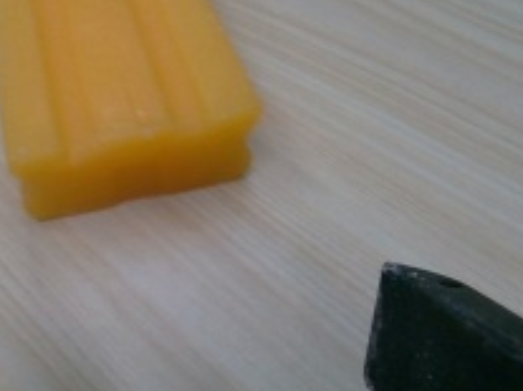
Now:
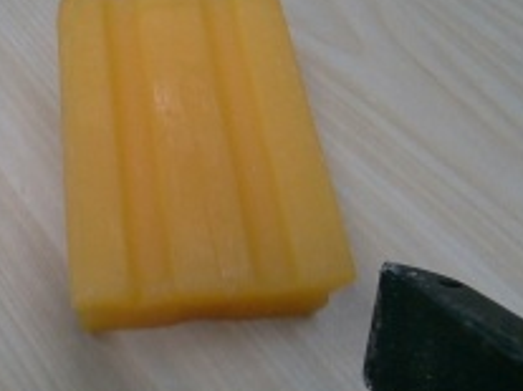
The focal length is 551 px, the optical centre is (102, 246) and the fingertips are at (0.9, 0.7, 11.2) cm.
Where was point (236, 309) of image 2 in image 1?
[166, 169]
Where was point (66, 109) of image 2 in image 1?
out of view
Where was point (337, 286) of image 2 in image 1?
[249, 123]
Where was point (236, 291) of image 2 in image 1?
[154, 132]
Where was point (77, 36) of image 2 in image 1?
out of view
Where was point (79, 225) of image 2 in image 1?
[9, 106]
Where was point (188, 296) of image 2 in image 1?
[112, 145]
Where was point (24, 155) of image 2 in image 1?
out of view
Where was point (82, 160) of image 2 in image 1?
[8, 59]
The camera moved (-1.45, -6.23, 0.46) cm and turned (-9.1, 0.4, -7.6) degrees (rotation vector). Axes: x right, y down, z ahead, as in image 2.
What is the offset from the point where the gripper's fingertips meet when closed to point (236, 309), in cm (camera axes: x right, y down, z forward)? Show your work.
Match in image 1: (166, 169)
Lens distortion: small
Without the rotation = (166, 169) rotated by (9.1, -0.4, 7.6) degrees = (180, 87)
Parallax in y = 87 − 309 = -222 px
Pixels from centre = 87 − 246 = -159 px
Depth = (focal length × move down − pixels from centre × move ahead) ÷ parallax = (551 × (-6.23) − (-159) × 0.46) ÷ (-222) = (-3432.73 − (-73.14)) ÷ (-222) = -3359.59 ÷ (-222) = 15.1 cm
Right of the camera = (x − centre x) × depth ÷ focal length = (236 − 102) × 15.1 ÷ 551 = 3.7 cm
Down from the camera = (y − centre y) × depth ÷ focal length = (309 − 246) × 15.1 ÷ 551 = 1.7 cm
Offset = (right, down, depth) − fingertips = (3.7, 1.7, 15.1) − (0.9, 0.7, 11.2) = (2.8, 1.0, 3.9) cm
Would the fingertips close on that exact spot? no
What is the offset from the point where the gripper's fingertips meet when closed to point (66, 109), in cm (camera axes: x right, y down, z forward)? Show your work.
Match in image 1: out of view, so can't triangulate
Depth ≈ 15.9 cm
Right of the camera = (x − centre x) × depth ÷ focal length = (66 − 102) × 15.9 ÷ 551 = -1.0 cm
Down from the camera = (y − centre y) × depth ÷ focal length = (109 − 246) × 15.9 ÷ 551 = -4.0 cm
Offset = (right, down, depth) − fingertips = (-1.0, -4.0, 15.9) − (0.9, 0.7, 11.2) = (-1.9, -4.7, 4.7) cm
Would the fingertips close on that exact spot? no
